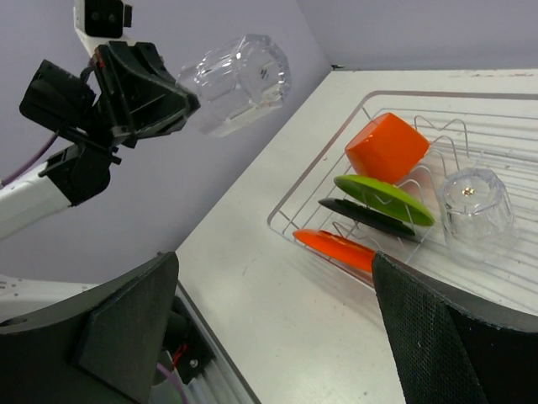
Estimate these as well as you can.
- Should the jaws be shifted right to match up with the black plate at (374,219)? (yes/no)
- Yes
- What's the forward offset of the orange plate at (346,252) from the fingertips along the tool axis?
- Approximately 132 millimetres.
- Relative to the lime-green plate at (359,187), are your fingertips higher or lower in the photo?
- In the photo, the fingertips appear lower than the lime-green plate at (359,187).
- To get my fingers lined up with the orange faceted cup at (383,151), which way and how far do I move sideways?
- Estimate: 156 millimetres to the right.
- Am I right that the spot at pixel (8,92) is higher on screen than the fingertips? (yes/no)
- Yes.
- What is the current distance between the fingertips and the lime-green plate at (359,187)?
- Distance is 335 millimetres.
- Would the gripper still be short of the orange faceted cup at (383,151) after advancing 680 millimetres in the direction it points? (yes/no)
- No
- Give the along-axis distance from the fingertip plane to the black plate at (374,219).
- 168 millimetres in the pointing direction.
